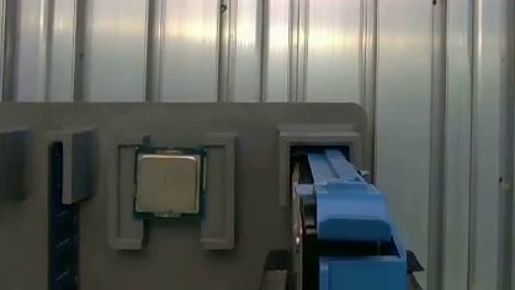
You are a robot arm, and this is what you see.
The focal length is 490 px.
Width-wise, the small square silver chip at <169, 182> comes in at 3.3 cm.
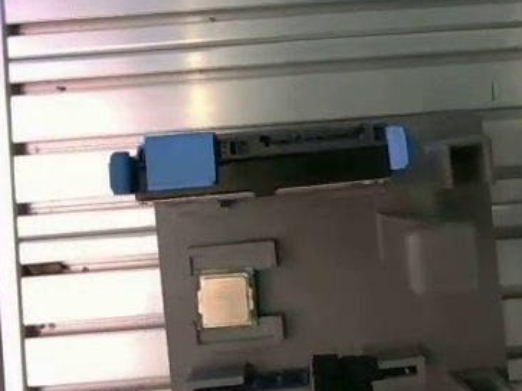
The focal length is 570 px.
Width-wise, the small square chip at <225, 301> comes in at 3.5 cm.
